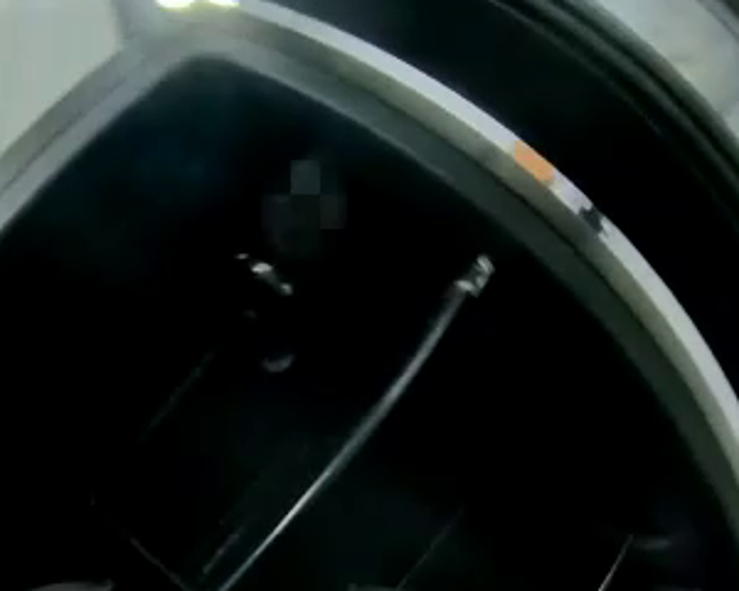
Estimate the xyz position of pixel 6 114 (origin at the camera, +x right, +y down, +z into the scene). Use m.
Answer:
(-1.704, -1.127, 1.340)

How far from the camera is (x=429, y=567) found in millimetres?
325

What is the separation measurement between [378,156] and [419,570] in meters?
0.37

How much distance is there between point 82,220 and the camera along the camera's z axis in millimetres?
120

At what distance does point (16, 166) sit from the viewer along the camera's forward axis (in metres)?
0.10

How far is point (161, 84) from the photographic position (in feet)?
0.42

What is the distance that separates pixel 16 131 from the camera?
1.45 m

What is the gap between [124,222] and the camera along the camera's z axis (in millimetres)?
141

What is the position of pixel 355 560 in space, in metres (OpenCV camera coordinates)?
(0.004, 0.255, 0.315)

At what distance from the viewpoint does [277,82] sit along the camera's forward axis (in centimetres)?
14.6

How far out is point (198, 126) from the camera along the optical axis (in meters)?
0.15

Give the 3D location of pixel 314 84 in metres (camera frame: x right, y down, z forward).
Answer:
(-0.017, -0.083, 0.147)

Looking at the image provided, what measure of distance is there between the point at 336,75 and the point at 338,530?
0.36 m

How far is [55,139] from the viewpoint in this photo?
10.8cm
